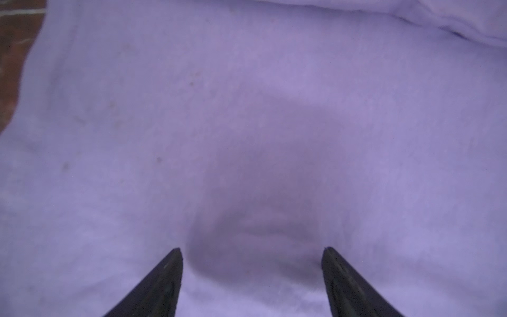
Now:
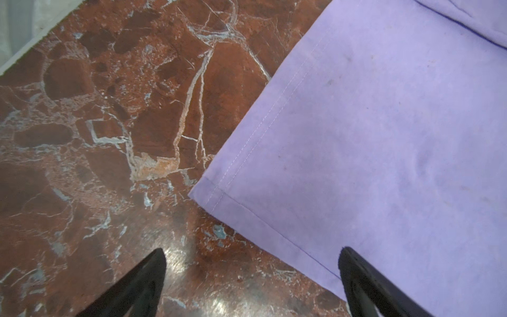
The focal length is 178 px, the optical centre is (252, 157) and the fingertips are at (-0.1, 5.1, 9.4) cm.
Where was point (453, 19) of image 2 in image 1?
out of view
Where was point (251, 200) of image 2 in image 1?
out of view
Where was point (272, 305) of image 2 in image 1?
out of view
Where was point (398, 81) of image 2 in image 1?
[155, 125]
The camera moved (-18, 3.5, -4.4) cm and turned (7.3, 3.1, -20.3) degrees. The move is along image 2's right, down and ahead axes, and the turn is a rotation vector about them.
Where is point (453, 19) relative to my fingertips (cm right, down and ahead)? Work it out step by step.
Match in image 1: out of view, so can't triangulate
Estimated depth ≈ 16.2 cm
Right of the camera ≈ 18.3 cm
Down from the camera ≈ -11.8 cm
Offset = (right, down, depth) − fingertips = (18.3, -11.8, 16.2) − (-0.1, 5.1, 9.4) = (18.4, -16.9, 6.8) cm
Would the fingertips close on that exact spot? no
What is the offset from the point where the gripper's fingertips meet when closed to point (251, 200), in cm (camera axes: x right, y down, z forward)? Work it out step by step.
Match in image 1: out of view, so can't triangulate
Estimated depth ≈ 13.0 cm
Right of the camera ≈ -0.1 cm
Down from the camera ≈ 2.9 cm
Offset = (right, down, depth) − fingertips = (-0.1, 2.9, 13.0) − (-0.1, 5.1, 9.4) = (0.0, -2.2, 3.6) cm
Would the fingertips close on that exact spot? no
